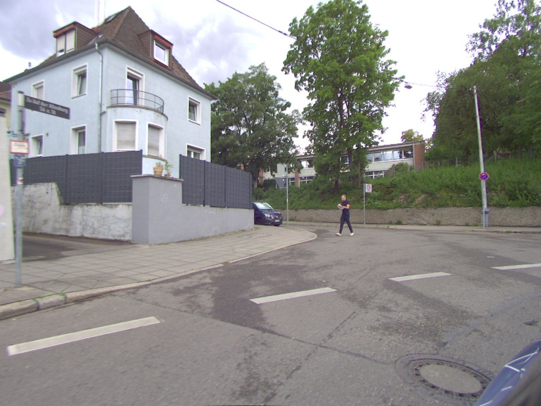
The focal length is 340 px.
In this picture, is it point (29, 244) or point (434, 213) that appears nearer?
point (29, 244)

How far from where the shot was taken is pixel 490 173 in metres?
23.2

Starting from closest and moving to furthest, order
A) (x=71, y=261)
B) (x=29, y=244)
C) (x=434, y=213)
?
(x=71, y=261) → (x=29, y=244) → (x=434, y=213)

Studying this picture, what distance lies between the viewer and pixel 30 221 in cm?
1240

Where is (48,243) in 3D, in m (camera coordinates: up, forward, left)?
(-1.19, 9.76, 6.75)

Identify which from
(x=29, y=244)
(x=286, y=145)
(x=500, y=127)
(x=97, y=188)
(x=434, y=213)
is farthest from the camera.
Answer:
(x=286, y=145)

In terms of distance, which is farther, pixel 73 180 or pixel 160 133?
pixel 160 133

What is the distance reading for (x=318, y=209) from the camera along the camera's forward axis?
31.4 meters

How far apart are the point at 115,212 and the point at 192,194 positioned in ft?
9.57

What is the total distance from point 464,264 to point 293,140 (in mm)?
35709

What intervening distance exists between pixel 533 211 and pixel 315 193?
17.6m

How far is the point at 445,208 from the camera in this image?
23.6 m

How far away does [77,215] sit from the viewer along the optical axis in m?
11.8

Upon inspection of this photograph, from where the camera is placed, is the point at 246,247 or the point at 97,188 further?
the point at 97,188

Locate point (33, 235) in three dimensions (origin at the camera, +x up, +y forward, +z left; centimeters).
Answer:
(-114, 1146, 852)

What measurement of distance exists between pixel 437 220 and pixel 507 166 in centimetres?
520

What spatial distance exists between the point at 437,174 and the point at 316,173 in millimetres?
10077

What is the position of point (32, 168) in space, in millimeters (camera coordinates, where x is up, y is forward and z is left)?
(1345, 12788, 9549)

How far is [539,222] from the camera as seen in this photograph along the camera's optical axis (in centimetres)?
1995

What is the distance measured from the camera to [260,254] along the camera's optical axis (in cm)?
965

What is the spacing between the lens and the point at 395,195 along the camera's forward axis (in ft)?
88.4

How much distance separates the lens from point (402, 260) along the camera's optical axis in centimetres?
863

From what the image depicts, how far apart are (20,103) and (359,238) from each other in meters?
12.2
